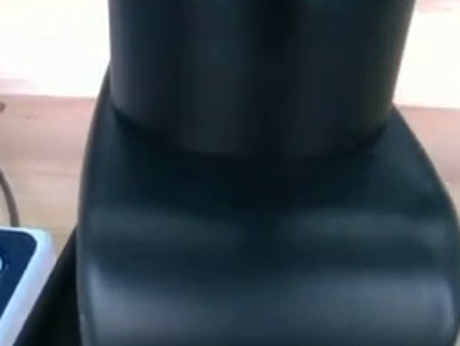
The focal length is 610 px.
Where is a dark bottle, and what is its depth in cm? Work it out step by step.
Pixel: (271, 241)
Edges: (80, 212), (453, 212)
Size in the image = 453 − 80 = 373 px
Real size ≈ 3.7 cm
Distance = focal length × real size / size in the image = 610 × 3.7 / 373 = 6.1 cm
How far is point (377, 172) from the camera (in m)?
0.062
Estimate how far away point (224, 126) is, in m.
0.061
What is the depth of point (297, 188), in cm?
6.1
